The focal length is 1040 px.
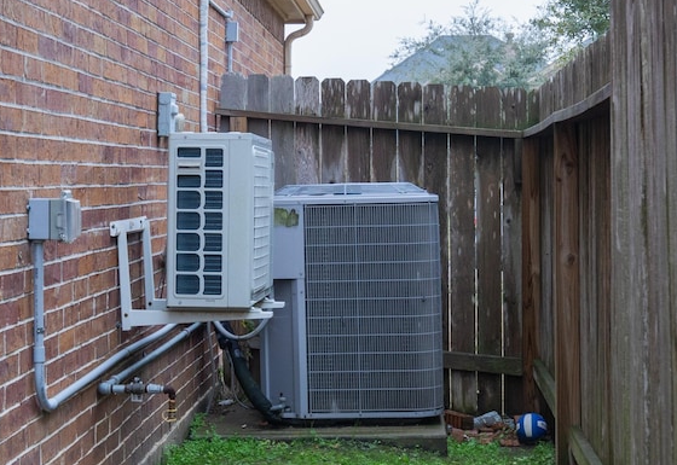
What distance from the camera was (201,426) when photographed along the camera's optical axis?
244 inches

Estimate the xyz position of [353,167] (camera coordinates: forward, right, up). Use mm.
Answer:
(7027, 102, 443)

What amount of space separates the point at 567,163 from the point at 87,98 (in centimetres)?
226

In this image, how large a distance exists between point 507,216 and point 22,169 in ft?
13.3

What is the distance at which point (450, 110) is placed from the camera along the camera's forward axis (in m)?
6.89

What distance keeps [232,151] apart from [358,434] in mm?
2063

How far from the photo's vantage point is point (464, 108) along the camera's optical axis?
6.88 meters

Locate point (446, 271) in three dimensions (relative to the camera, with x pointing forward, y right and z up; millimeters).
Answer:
(6951, 725, -259)

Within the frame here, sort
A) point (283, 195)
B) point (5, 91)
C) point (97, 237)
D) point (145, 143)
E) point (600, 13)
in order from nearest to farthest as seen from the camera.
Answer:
point (5, 91)
point (97, 237)
point (145, 143)
point (283, 195)
point (600, 13)

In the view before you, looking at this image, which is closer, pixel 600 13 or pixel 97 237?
pixel 97 237

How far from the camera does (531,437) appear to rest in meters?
6.29

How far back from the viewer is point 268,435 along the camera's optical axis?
6015 mm

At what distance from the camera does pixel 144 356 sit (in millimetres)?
5201

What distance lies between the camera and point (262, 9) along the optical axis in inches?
385

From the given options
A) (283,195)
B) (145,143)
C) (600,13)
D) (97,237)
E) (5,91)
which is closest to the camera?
(5,91)

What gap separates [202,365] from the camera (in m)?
6.66

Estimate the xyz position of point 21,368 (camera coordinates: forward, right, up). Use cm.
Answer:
(350, -107, -46)

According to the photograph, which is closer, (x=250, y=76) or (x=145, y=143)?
(x=145, y=143)

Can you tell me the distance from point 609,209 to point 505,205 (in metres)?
2.80

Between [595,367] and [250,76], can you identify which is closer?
[595,367]

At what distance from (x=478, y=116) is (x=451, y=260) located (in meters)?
0.97

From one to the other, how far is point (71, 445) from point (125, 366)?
90cm

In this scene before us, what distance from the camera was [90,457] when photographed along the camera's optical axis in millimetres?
4268
